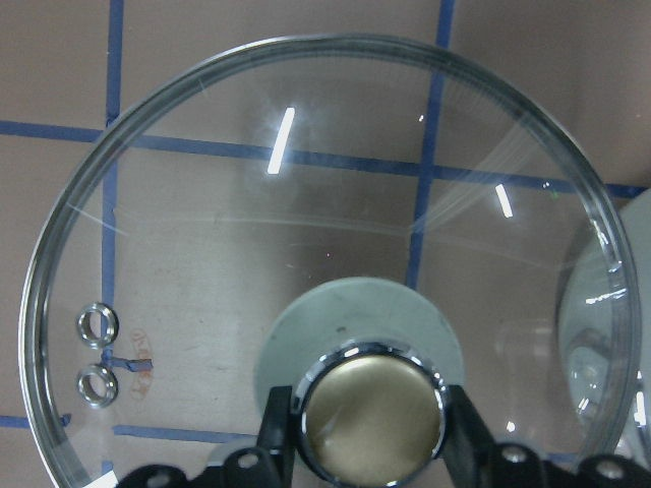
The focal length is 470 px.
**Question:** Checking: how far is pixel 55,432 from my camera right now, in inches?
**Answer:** The camera is 7.6 inches from pixel 55,432.

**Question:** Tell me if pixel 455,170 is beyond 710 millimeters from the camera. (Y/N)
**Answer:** N

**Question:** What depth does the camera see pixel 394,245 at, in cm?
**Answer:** Roughly 36.3 centimeters.

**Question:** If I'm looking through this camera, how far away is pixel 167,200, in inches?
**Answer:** The depth is 14.2 inches.

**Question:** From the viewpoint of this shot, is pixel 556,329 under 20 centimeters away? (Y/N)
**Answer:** N

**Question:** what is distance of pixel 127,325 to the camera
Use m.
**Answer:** About 0.377 meters from the camera.

